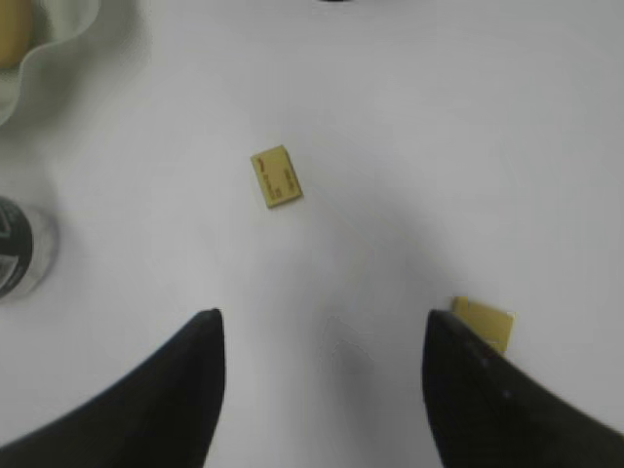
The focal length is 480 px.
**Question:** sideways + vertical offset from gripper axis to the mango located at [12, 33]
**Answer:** Left: 17.4 centimeters / up: 7.1 centimeters.

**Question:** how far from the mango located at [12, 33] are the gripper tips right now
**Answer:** 26.9 centimeters.

